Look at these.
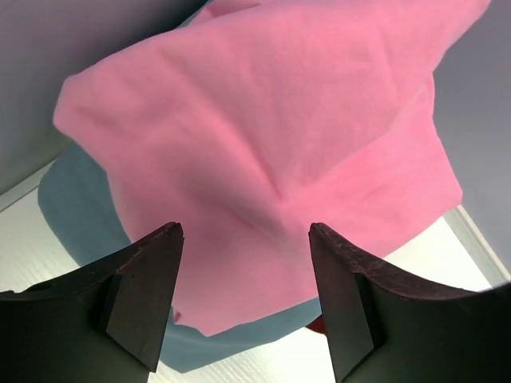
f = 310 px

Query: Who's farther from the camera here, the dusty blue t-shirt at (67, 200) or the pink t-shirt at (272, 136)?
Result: The dusty blue t-shirt.
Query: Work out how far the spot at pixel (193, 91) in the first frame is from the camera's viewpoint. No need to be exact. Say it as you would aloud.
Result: Fifteen centimetres.
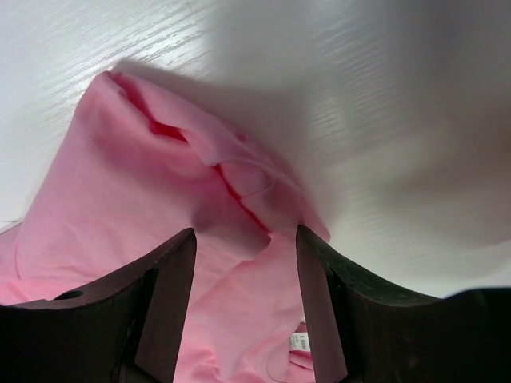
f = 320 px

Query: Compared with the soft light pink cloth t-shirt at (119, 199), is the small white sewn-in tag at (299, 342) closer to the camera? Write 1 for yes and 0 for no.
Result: 0
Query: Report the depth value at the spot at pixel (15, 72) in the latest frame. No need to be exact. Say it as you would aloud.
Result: Fourteen centimetres.
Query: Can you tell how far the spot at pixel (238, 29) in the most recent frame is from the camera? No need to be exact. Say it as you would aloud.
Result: Thirteen centimetres.
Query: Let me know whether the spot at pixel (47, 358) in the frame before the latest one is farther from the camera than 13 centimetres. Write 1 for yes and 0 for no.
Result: 0
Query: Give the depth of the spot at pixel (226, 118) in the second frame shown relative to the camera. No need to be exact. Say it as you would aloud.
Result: Fifteen centimetres.
